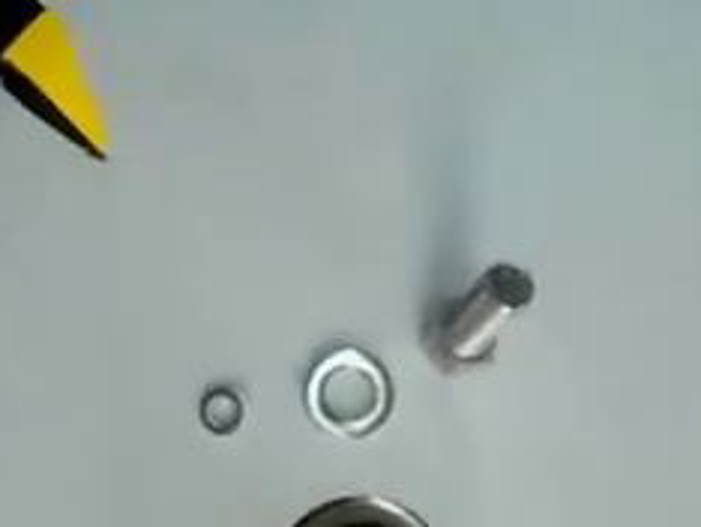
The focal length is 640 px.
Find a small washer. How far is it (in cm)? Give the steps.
Pixel: (340, 363)
Edge pixels: (349, 348), (349, 435)
Size in the image = 435 - 348 = 87 px
Actual size ~ 3.5 cm
Depth = focal length * actual size / size in the image = 640 * 3.5 / 87 = 25.7 cm
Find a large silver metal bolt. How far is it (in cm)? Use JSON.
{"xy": [504, 288], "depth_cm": 19.9}
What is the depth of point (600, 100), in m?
0.31
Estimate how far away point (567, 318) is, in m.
0.27
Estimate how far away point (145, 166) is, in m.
0.28
